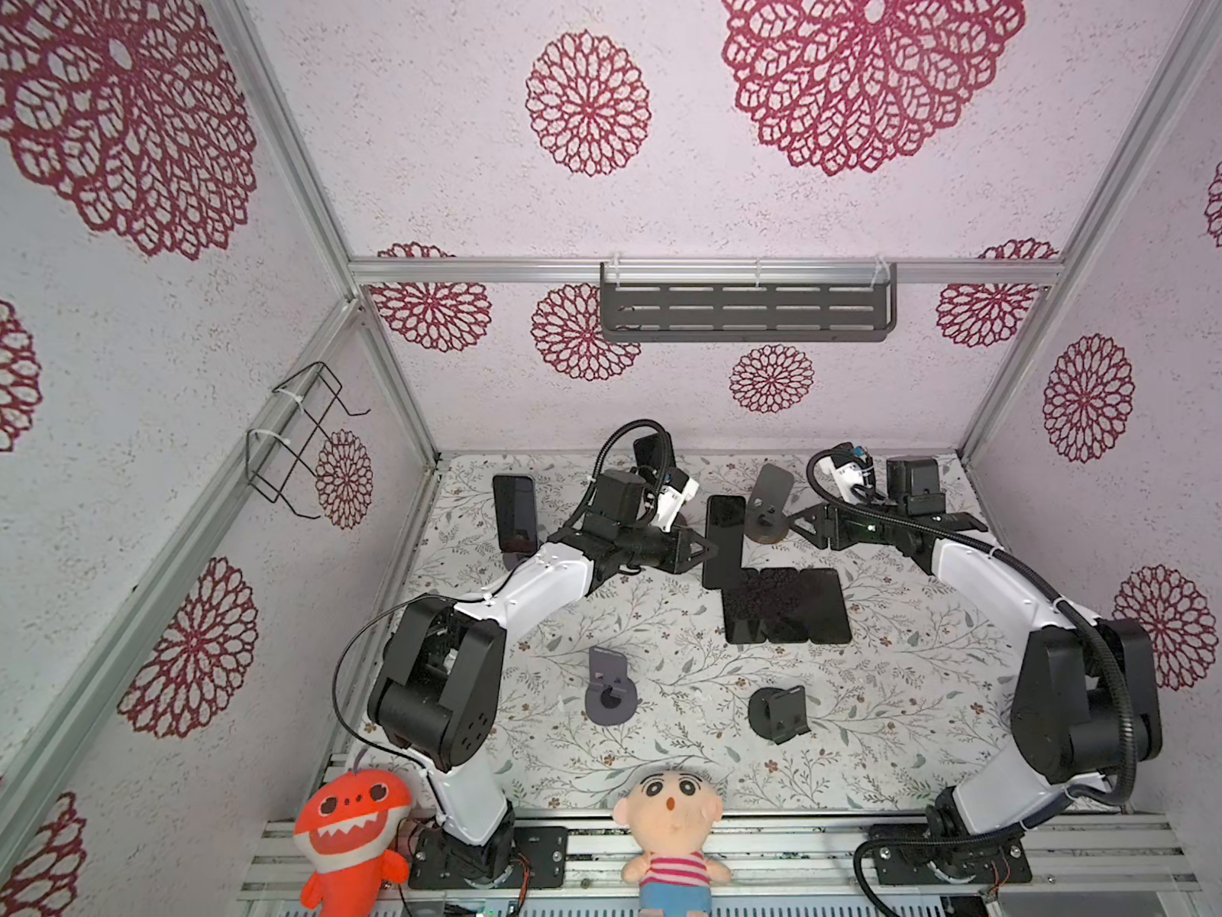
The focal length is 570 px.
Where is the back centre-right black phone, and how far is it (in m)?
(827, 617), 0.982 m
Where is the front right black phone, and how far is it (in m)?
(826, 618), 0.981 m
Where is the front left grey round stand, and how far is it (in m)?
(612, 695), 0.847 m
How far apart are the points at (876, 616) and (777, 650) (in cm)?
19.2
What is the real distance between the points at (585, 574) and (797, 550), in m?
0.549
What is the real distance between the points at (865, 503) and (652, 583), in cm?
41.4
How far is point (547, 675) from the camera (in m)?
0.921
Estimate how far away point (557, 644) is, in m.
0.959
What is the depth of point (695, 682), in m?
0.919
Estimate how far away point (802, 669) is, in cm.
93.2
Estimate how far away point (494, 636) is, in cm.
48.2
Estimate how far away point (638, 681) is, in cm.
91.7
